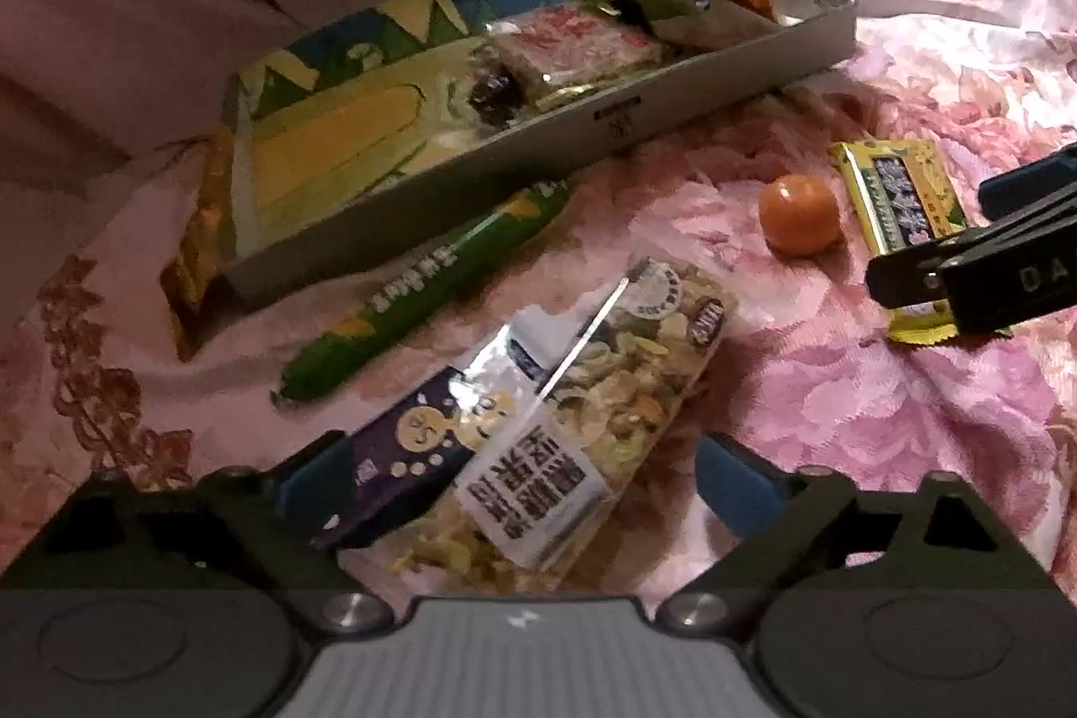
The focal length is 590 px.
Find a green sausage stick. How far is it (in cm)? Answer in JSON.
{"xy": [427, 286], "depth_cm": 22.1}
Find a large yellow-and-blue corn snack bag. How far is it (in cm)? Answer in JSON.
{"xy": [379, 63], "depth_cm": 38.8}
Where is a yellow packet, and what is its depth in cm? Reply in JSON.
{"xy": [903, 214], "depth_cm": 20.7}
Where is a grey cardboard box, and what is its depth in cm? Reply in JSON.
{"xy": [681, 107], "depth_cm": 26.0}
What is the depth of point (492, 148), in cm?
23.5
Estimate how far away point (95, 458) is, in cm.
20.1
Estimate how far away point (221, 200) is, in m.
0.24
